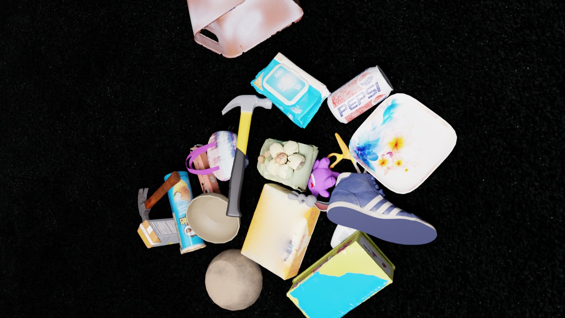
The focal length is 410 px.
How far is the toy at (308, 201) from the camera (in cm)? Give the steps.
Edges: (288, 193), (328, 207)
True size across the line of sight ≈ 9.6 cm
Apparent size = √((328 - 288)² + (207 - 193)²) = 42 px
Depth = focal length · true size / apparent size = 410 · 9.6 / 42 = 93.7 cm
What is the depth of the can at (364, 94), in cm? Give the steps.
Edges: (331, 113), (386, 76)
True size across the line of sight ≈ 15.1 cm
Apparent size = √((386 - 331)² + (113 - 76)²) = 66 px
Depth = focal length · true size / apparent size = 410 · 15.1 / 66 = 93.8 cm
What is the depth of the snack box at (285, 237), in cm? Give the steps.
Edges: (290, 191), (262, 267)
True size across the line of sight ≈ 20.1 cm
Apparent size = √((290 - 262)² + (267 - 191)²) = 81 px
Depth = focal length · true size / apparent size = 410 · 20.1 / 81 = 101.7 cm
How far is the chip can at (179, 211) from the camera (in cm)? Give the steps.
Edges: (177, 171), (196, 250)
True size across the line of sight ≈ 23.3 cm
Apparent size = √((196 - 177)² + (250 - 171)²) = 81 px
Depth = focal length · true size / apparent size = 410 · 23.3 / 81 = 117.9 cm
